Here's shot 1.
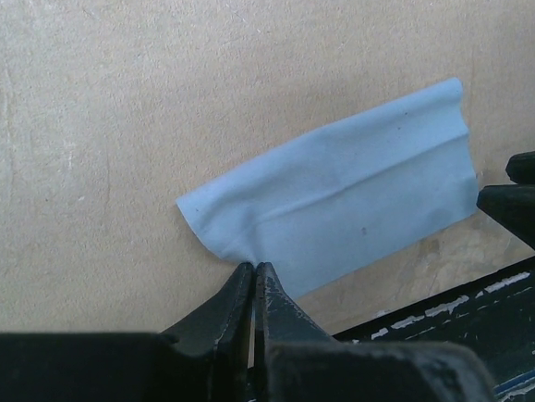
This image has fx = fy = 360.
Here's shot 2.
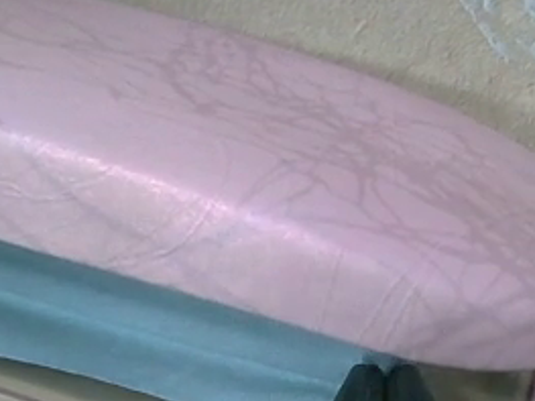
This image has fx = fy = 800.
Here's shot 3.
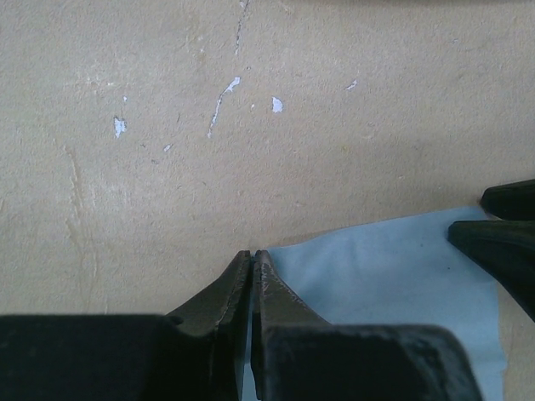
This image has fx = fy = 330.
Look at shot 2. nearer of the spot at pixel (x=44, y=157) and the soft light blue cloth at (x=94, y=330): spot at pixel (x=44, y=157)
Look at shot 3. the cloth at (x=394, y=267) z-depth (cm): 15.7
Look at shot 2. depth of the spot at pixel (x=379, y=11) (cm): 15.2
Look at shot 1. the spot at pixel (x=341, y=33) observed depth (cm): 15.2
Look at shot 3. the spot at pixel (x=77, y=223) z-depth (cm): 14.7
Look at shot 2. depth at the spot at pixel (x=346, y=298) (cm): 11.5
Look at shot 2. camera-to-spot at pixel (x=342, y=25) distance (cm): 15.4
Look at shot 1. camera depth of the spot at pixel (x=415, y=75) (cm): 16.3
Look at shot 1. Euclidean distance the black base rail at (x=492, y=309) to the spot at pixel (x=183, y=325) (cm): 17.7
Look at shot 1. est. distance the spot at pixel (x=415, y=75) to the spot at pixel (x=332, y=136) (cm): 4.9
